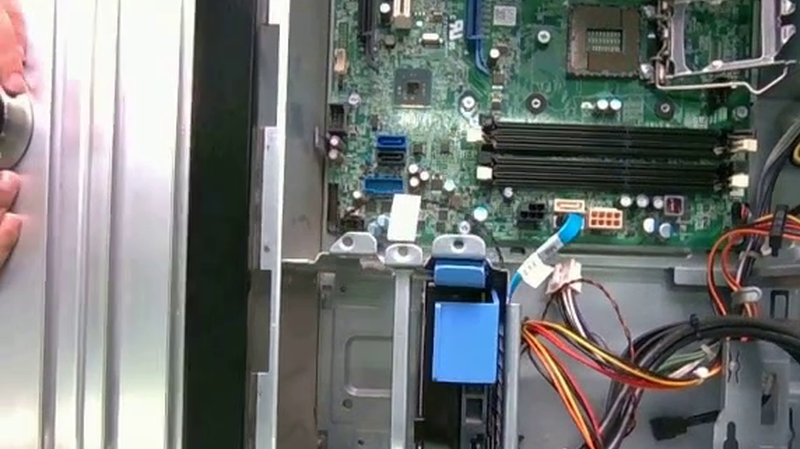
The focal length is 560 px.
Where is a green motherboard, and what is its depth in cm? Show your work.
Pixel: (483, 100)
Edge pixels: (329, 94), (749, 97)
Size in pixels = sqrt((749 - 329)**2 + (97 - 94)**2) = 420 px
True size ~ 24.2 cm
Depth = focal length * true size / size in pixels = 560 * 24.2 / 420 = 32.3 cm
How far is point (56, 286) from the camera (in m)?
0.34
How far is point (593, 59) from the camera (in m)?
0.32
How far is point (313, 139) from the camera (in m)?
0.30
